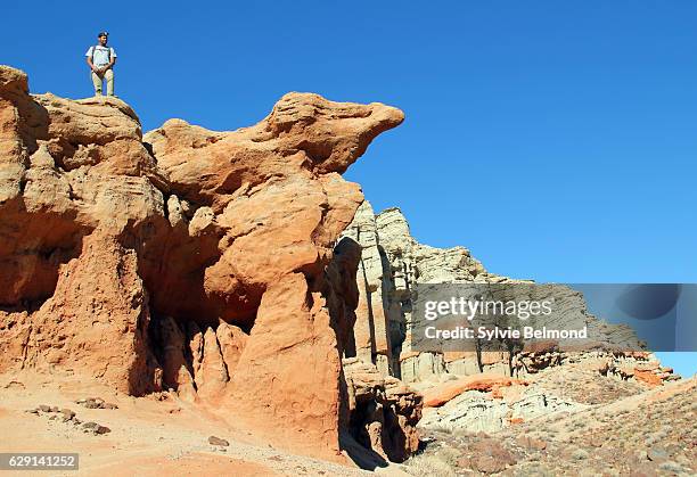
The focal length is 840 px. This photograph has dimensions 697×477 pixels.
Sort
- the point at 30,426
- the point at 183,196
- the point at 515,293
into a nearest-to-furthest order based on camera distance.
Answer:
the point at 30,426, the point at 183,196, the point at 515,293

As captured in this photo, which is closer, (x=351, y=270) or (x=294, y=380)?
(x=294, y=380)

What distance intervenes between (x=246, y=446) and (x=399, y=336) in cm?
5380

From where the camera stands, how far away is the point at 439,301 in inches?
2793

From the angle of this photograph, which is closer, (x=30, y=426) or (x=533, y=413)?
(x=30, y=426)

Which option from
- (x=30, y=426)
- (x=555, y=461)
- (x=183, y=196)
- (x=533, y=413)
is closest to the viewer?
(x=30, y=426)

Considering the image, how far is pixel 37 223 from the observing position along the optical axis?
15.8 m

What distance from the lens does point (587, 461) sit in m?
31.7

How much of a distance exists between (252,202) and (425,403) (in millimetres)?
38770

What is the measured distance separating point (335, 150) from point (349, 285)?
490cm

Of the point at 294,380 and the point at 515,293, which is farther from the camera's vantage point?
the point at 515,293

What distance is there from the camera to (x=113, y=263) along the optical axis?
1630 centimetres

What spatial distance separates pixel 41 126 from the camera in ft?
55.1

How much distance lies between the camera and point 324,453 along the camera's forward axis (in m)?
16.8

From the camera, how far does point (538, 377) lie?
199ft

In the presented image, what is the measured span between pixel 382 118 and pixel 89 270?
318 inches

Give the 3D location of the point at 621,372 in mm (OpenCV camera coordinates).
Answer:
(19862, 9786, 61312)

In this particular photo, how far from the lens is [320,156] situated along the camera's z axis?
2047cm

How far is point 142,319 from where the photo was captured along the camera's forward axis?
16781 millimetres

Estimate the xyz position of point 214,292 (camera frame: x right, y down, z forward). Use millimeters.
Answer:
(-3035, 1214, 19094)

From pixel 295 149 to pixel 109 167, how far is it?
459cm

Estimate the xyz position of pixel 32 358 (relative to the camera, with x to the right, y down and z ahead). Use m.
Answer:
(-5.76, 2.18, 15.34)

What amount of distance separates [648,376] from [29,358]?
178 ft
